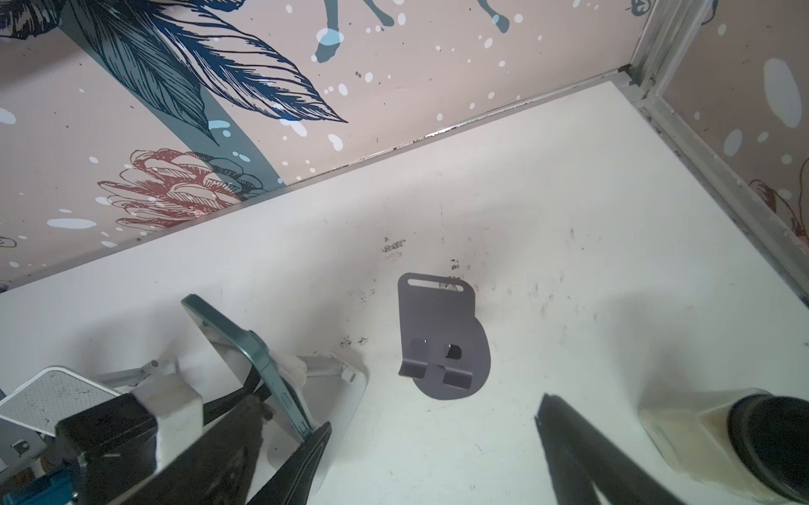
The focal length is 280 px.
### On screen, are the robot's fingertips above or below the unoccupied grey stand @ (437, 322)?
below

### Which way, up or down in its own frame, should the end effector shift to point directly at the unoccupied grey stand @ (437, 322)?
down

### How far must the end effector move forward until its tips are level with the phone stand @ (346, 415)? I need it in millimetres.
121 mm

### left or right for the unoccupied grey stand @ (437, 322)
right

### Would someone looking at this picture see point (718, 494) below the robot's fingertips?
yes

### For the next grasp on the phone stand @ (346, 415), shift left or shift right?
left

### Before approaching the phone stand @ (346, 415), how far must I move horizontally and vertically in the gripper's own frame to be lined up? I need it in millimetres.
left by 57 mm / down by 176 mm

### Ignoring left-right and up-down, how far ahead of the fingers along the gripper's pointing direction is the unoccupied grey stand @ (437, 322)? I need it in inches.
4.4 in

